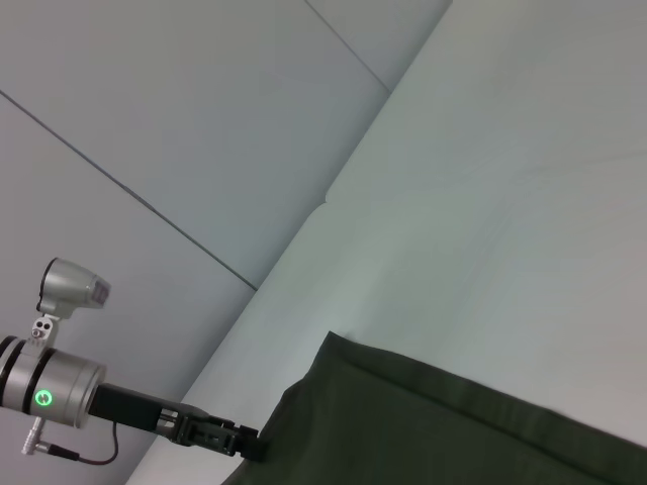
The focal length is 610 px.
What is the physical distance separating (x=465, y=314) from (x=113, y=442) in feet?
1.788

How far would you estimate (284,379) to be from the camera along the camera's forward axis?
642 millimetres

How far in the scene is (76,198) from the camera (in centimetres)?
78.3

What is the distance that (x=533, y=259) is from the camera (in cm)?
46.5

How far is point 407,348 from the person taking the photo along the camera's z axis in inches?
20.18

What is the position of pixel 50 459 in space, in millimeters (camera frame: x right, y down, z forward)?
(-350, 270, 775)

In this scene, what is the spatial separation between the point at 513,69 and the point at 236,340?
48.0 centimetres

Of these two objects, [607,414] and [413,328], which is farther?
[413,328]

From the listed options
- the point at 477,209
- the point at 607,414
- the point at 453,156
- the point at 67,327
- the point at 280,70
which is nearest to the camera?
the point at 607,414

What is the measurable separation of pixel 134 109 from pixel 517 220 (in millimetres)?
535

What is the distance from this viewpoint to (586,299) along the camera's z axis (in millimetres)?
401

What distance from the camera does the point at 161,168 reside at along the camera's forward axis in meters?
0.830

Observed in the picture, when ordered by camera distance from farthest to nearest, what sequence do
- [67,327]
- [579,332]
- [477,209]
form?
[67,327]
[477,209]
[579,332]

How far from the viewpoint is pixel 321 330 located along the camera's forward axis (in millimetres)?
649

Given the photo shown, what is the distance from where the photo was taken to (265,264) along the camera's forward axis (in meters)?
0.898

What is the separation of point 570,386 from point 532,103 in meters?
0.343

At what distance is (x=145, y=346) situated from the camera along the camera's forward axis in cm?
82.3

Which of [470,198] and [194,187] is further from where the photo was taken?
[194,187]

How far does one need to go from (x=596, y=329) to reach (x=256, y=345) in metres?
0.458

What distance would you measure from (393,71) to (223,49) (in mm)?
287

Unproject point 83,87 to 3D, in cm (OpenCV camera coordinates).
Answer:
(-31.2, -19.9, 78.4)

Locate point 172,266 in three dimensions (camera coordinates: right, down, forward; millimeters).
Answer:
(-215, 31, 838)
